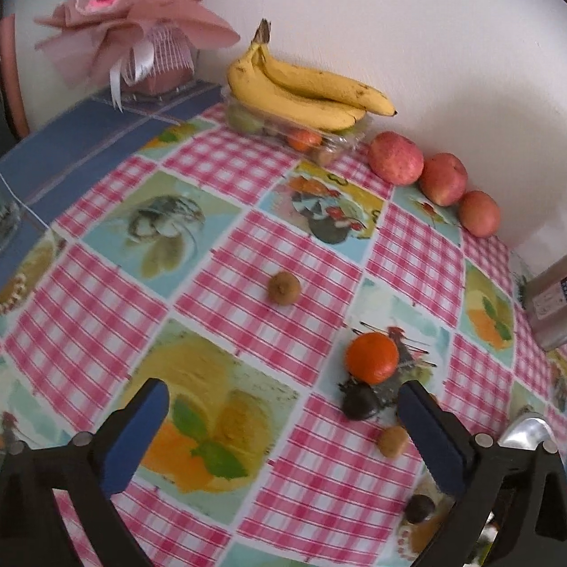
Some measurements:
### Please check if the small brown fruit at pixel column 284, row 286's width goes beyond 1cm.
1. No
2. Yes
2

